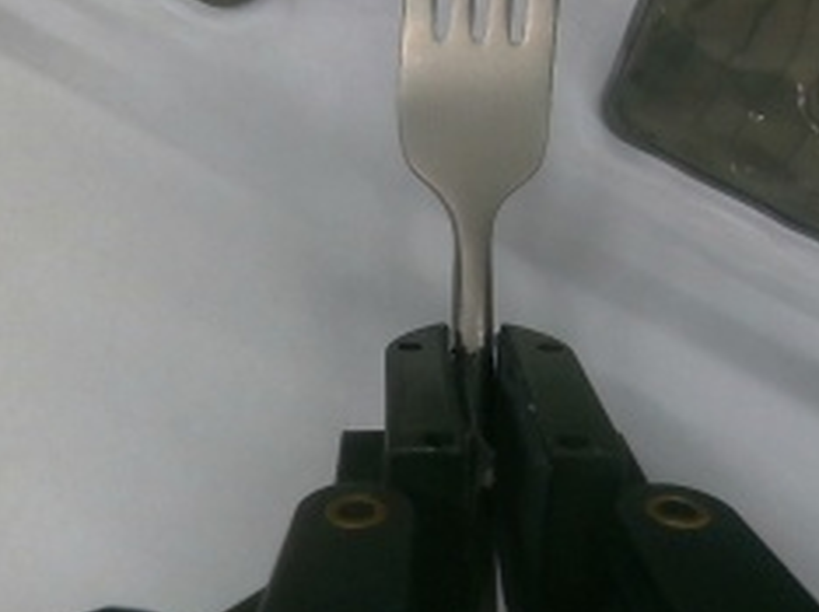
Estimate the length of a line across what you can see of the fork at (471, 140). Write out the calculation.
True span ≈ 2.0 cm
Edge pixels: (400, 136), (543, 145)
Apparent span = √((543 - 400)² + (145 - 136)²) = 143 px
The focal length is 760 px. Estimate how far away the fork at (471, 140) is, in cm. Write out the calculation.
Depth = focal length · true span / apparent span = 760 · 2.0 / 143 = 10.6 cm
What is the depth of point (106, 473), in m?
0.142
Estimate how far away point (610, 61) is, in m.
0.168
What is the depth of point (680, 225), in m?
0.155
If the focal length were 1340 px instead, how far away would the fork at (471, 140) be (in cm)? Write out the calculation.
Depth = focal length · true span / apparent span = 1340 · 2.0 / 143 = 18.7 cm
